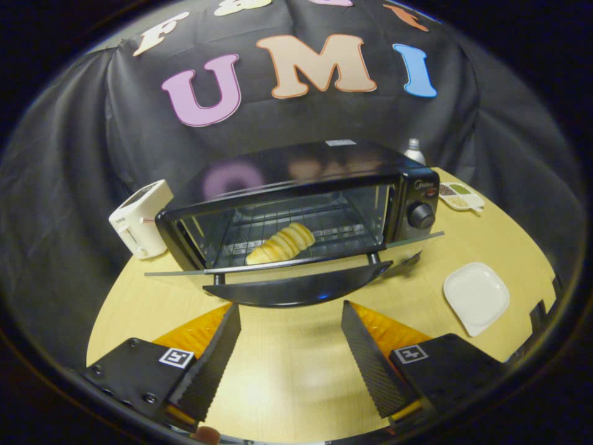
<question>What depth does the camera see the ridged pastry roll @ column 282, row 244 at (centimeters)? Roughly is fine.</question>
<answer>24 cm.</answer>
<question>Point column 209, row 315 — depth (centimeters)? Roughly is fine.</question>
<answer>11 cm.</answer>
<question>Can you tell how far the wooden table @ column 288, row 365 is from the camera (centimeters)? Roughly is fine.</question>
<answer>19 cm.</answer>
<question>Which has the lower depth value, point column 152, row 194 or point column 413, row 310?</question>
<answer>Point column 413, row 310.</answer>
<question>For this image, determine the depth of point column 153, row 251. Give it in centimeters. Roughly is fine.</question>
<answer>39 cm.</answer>
<question>Need the closer of point column 359, row 334 and point column 331, row 316 to the camera.</question>
<answer>Point column 359, row 334.</answer>
<question>What distance is point column 164, row 211 from the camera at (centimeters)? Roughly is fine.</question>
<answer>19 cm.</answer>
<question>In the actual world, the ridged pastry roll @ column 282, row 244 is how far from the wooden table @ column 288, row 365 (centimeters)? Roughly is fine.</question>
<answer>18 cm.</answer>
